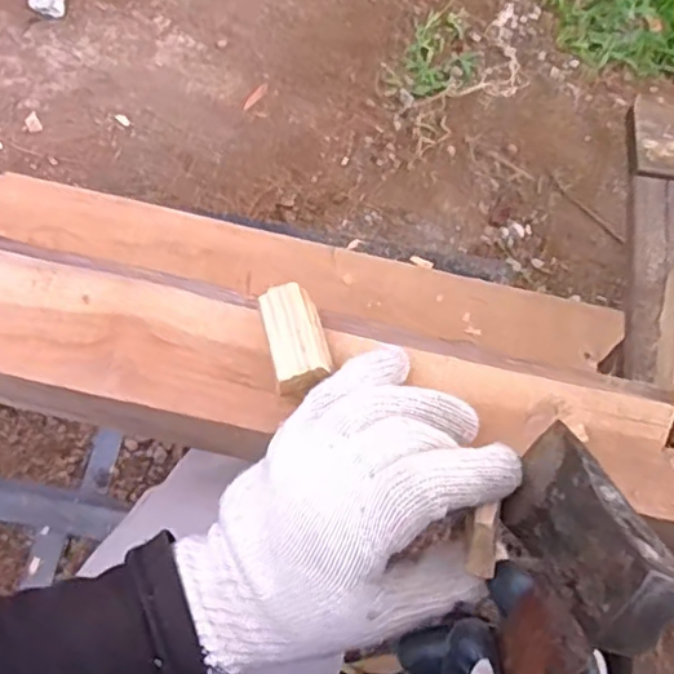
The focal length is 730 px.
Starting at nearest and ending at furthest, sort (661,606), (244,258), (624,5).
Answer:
(661,606) → (244,258) → (624,5)

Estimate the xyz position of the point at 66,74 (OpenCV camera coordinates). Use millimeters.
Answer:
(-586, -568, 1559)

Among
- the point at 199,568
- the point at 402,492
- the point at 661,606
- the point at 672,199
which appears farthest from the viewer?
the point at 672,199

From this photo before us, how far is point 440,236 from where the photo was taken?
1454 mm

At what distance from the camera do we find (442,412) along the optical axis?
34.5 cm

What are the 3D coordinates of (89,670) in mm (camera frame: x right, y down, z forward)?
(-106, 143, 308)

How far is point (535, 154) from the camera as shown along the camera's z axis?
1.538m

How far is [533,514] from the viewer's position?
1.040 feet

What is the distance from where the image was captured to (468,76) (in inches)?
62.77

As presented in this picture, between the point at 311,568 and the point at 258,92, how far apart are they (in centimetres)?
139.8

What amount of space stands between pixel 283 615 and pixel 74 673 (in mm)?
93

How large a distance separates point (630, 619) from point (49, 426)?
1.194 meters

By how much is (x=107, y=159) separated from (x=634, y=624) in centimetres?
143.1

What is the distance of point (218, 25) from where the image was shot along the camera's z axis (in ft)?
5.299

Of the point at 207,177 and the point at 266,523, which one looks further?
the point at 207,177

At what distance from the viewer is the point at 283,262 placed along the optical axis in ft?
4.393

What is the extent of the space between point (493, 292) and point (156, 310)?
3.185ft

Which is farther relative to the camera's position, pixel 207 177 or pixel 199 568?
pixel 207 177

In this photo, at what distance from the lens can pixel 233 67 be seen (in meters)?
1.574

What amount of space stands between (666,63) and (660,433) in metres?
1.524

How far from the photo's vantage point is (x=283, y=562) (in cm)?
30.8

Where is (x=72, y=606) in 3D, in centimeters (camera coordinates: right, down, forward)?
(-11.4, 11.6, 31.0)

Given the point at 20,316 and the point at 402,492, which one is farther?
the point at 20,316
